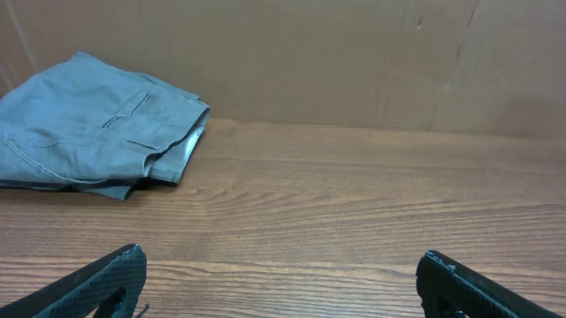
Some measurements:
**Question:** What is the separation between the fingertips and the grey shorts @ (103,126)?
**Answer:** 40.2 centimetres

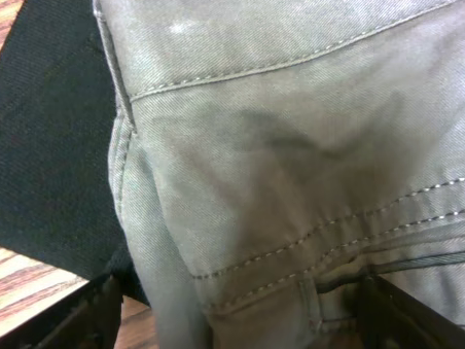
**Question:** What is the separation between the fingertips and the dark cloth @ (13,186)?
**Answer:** 8.4 centimetres

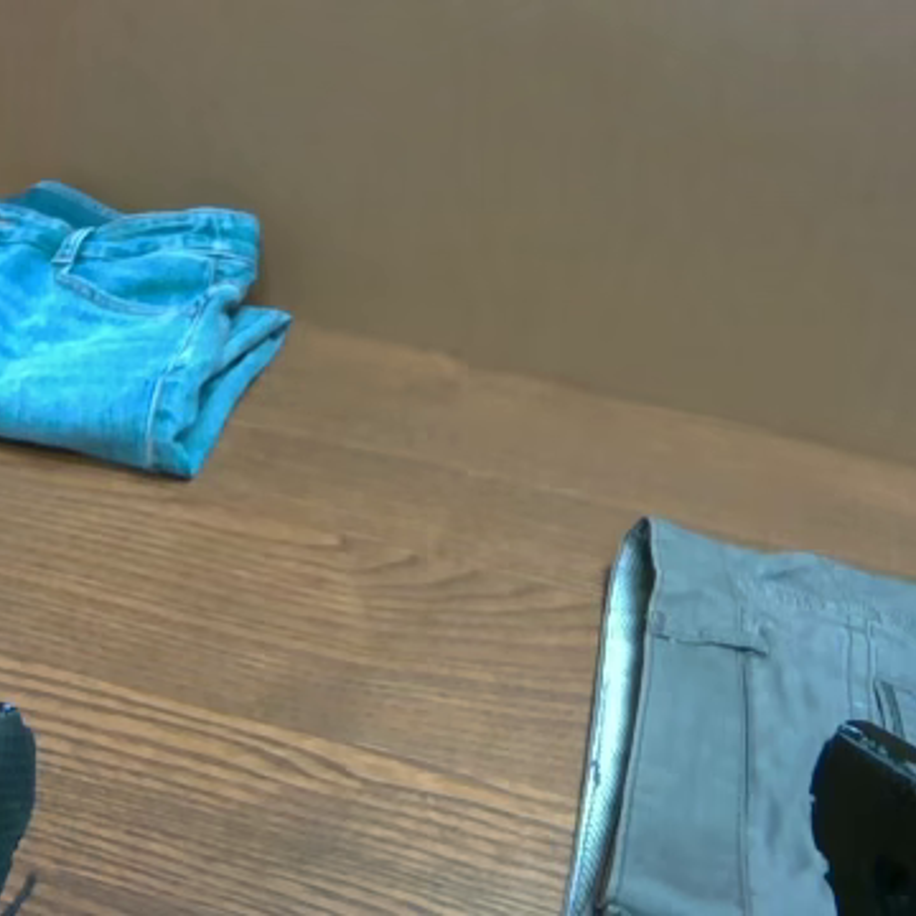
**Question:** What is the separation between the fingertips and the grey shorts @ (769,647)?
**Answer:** 31.0 centimetres

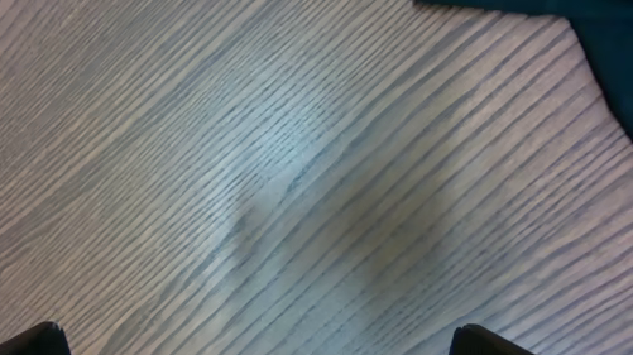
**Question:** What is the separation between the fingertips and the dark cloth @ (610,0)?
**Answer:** 25.2 centimetres

